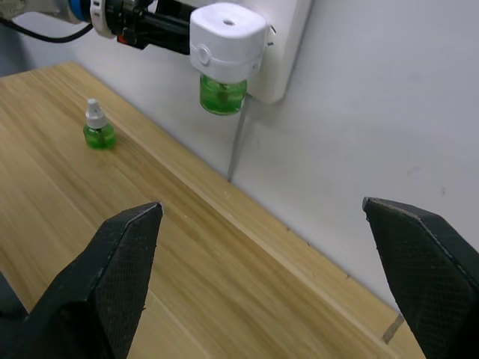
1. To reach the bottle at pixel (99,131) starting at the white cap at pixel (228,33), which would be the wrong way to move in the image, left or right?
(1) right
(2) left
(1) right
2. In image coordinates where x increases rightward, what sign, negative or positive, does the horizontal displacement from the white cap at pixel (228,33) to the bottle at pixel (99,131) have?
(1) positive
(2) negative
(2) negative
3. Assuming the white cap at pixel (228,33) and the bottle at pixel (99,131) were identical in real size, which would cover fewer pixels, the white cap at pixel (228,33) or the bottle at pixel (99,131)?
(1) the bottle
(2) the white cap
(1) the bottle
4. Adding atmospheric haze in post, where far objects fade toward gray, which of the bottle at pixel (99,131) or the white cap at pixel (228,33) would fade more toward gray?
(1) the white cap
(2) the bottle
(2) the bottle
